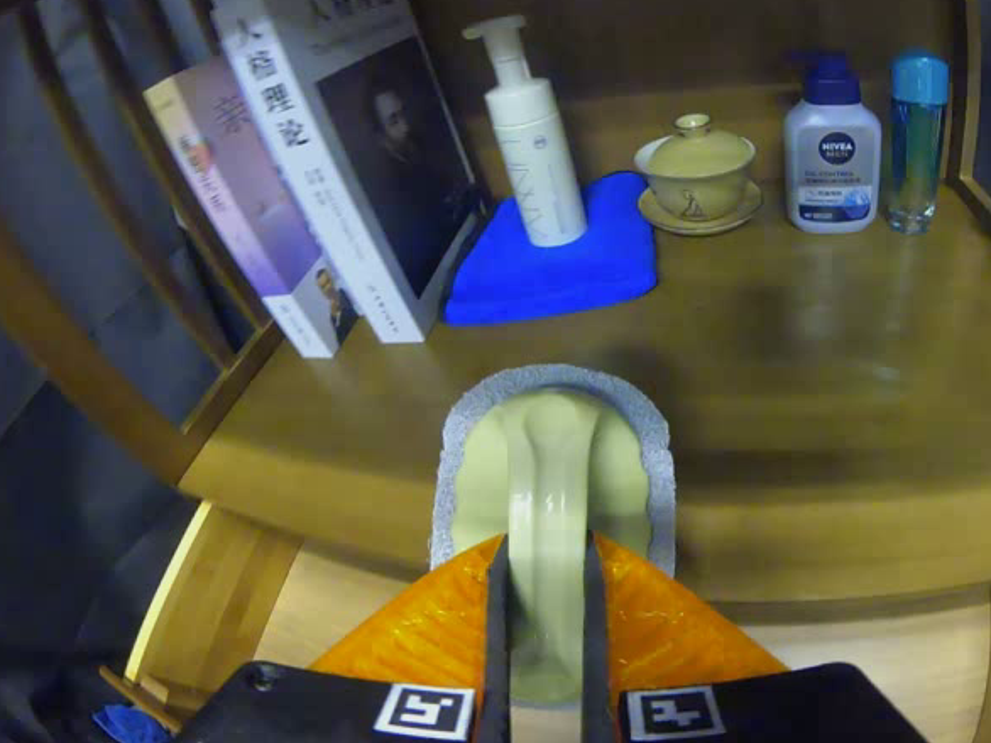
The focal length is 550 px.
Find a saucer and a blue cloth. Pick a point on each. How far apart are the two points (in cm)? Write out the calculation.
Saucer: at (663, 220), depth ≈ 37.8 cm
Blue cloth: at (521, 280), depth ≈ 35.0 cm
Difference across the image ≈ 10.9 cm
Depth difference = 37.8 - 35.0 = 2.8 cm
Straight-line distance = √(difference across the image² + depth difference²) = √(10.9² + 2.8²) = 11.3 cm
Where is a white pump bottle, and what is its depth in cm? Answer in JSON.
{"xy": [521, 99], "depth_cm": 32.0}
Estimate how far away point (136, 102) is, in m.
0.255
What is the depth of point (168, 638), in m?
0.223
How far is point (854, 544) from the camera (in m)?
0.184
